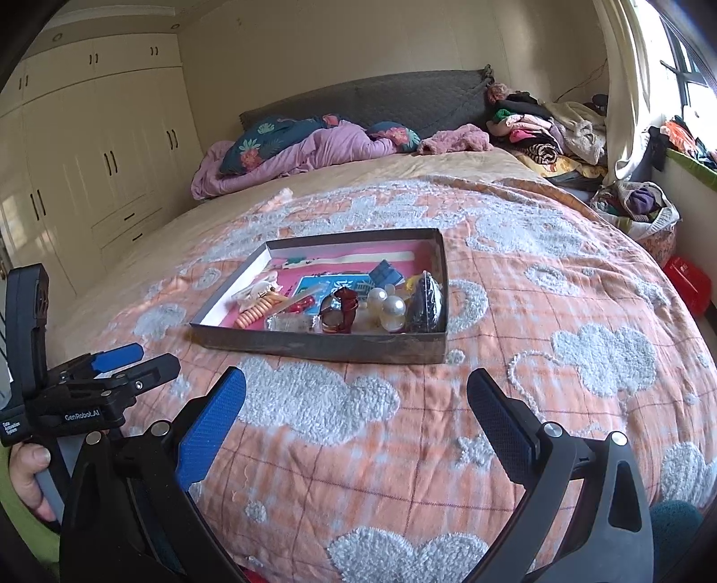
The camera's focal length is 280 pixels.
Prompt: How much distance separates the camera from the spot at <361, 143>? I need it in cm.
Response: 142.6

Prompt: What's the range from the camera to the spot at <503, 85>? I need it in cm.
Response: 131.2

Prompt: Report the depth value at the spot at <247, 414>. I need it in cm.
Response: 23.2

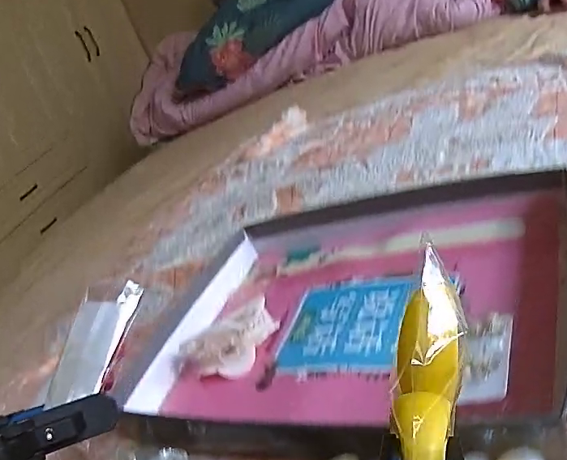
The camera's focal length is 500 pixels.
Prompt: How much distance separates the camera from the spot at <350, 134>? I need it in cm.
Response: 75.4

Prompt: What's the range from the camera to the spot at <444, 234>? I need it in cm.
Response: 37.2

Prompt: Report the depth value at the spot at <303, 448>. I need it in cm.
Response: 23.9

